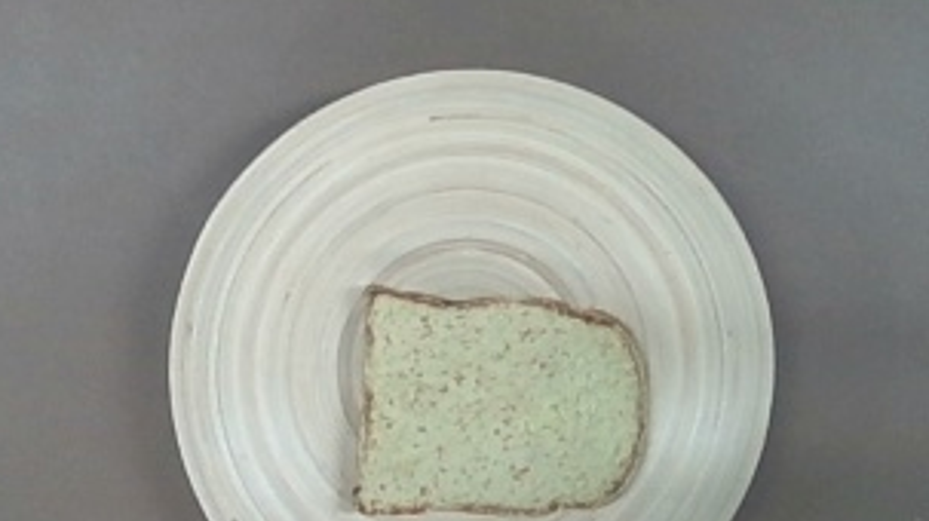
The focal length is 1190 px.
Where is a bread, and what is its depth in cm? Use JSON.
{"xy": [504, 403], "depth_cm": 60.7}
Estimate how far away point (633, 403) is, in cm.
60.2
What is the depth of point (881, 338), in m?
0.629
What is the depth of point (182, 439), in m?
0.611
